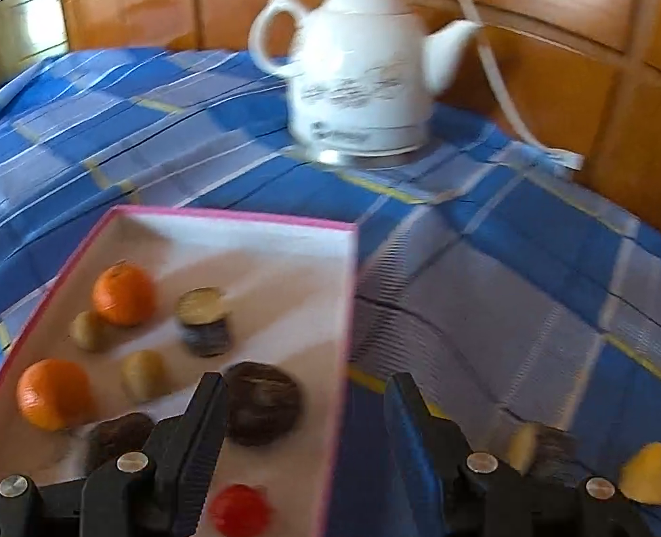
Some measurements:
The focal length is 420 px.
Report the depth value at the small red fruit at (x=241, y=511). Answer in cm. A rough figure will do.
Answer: 15 centimeters
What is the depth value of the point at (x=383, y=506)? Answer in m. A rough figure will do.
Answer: 0.17 meters
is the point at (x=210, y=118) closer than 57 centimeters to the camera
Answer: yes
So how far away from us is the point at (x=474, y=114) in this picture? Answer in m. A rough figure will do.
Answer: 0.49 meters
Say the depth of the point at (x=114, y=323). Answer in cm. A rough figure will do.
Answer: 23 centimeters
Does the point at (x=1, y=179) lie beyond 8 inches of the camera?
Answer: yes
